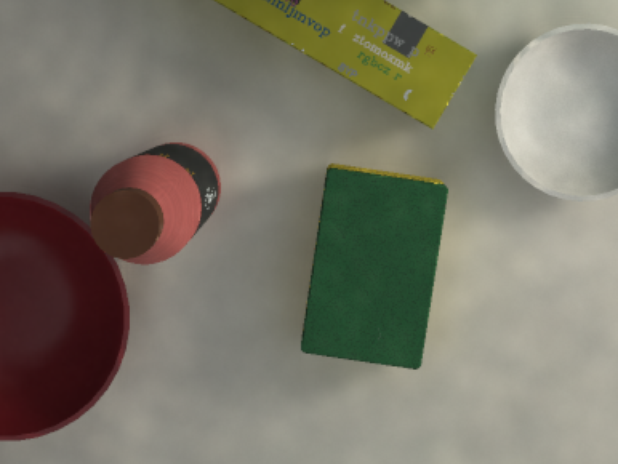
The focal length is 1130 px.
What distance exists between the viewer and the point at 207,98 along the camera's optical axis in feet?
2.11

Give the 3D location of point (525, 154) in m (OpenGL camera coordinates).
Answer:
(0.122, 0.044, -0.634)

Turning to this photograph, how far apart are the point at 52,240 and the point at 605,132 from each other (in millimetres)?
321

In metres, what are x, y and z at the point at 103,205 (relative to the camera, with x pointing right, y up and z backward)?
(-0.089, 0.012, -0.495)

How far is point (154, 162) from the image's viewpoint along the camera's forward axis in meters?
0.54

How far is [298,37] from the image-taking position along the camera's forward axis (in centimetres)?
60.1

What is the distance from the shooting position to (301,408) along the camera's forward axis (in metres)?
0.67

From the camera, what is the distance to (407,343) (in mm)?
626

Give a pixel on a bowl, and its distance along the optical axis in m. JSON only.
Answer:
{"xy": [4, 316], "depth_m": 0.661}

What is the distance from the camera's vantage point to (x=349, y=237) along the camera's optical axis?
2.030ft

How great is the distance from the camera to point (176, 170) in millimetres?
539

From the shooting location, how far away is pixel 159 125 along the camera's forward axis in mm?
647
